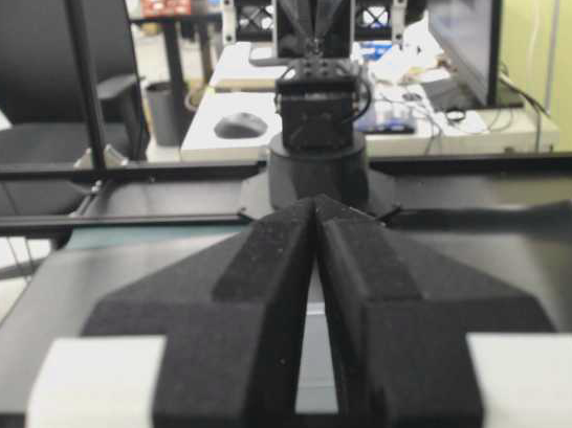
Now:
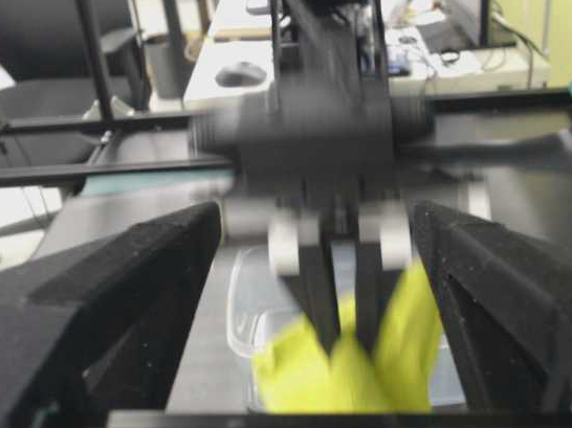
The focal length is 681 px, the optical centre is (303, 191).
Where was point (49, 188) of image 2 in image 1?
[33, 239]
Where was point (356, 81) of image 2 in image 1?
moved
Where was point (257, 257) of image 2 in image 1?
hidden
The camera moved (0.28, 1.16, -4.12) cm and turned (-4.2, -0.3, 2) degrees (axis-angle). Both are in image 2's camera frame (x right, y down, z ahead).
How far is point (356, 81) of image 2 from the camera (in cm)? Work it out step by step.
Match in image 1: it moved, so can't triangulate
Depth: about 27.8 cm
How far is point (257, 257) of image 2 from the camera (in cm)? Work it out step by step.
Match in image 1: hidden, so can't triangulate
Depth: about 59.7 cm
